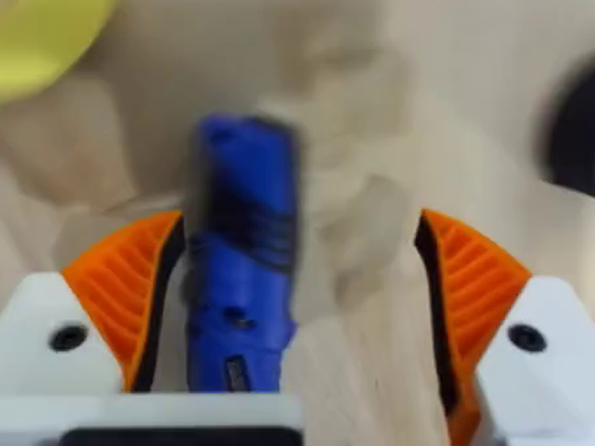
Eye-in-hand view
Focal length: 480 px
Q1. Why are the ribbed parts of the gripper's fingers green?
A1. They're orange, not green.

Q2. The spot at 146,120 and the spot at 353,111: which one is nearer to the camera? Tell me briefly.
A2. The spot at 146,120, I think.

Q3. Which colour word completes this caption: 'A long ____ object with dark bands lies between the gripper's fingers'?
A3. Blue

Q4. Work out how far the spot at 302,74 is from the camera's viewpoint. Tell me briefly.
A4. Looks like 9.0 inches.

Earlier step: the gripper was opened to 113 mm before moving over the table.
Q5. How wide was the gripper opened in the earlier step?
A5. It was opened to 113 mm.

Q6. Check which of the spot at 3,91 and the spot at 62,211 is farther from the camera. Answer in a sentence.
A6. It would be the spot at 62,211.

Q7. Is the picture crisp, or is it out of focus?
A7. Quite blurry overall.

Q8. I want to know how far the spot at 395,19 is from the camera. Answer in a sentence.
A8. I'd estimate 9.1 inches.

